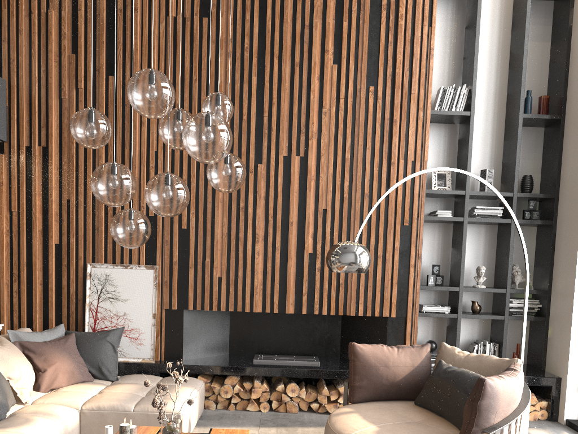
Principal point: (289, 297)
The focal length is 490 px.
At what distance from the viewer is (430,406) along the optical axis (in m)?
3.86

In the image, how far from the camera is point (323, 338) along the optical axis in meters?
5.65

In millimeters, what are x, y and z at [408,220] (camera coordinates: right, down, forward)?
(1229, -790, 5087)

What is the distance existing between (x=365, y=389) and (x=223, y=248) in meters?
2.08

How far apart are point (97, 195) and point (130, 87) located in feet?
2.04

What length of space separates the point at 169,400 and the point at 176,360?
123 centimetres

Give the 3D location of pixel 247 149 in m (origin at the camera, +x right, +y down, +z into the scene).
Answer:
(-0.42, -1.51, 5.04)

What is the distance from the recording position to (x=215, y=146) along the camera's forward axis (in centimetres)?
228

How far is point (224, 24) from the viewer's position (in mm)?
4931

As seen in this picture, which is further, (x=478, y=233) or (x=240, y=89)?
(x=478, y=233)

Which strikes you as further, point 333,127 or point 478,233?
point 478,233

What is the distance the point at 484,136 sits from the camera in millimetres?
5513

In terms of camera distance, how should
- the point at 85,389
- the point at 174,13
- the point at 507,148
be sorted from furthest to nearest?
the point at 507,148 > the point at 174,13 > the point at 85,389

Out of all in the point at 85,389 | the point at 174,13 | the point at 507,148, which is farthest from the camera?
the point at 507,148

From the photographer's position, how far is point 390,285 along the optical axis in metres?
5.15

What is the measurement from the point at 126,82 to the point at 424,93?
2999 millimetres

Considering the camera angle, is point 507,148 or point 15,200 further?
point 507,148

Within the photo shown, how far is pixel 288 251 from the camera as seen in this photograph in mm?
5123

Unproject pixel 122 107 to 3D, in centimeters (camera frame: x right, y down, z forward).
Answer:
(-169, -192, 500)

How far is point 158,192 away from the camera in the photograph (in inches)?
102

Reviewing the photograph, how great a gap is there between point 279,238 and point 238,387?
5.20 feet

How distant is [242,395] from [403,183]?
2744 mm

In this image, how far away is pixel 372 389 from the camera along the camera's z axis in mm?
4092
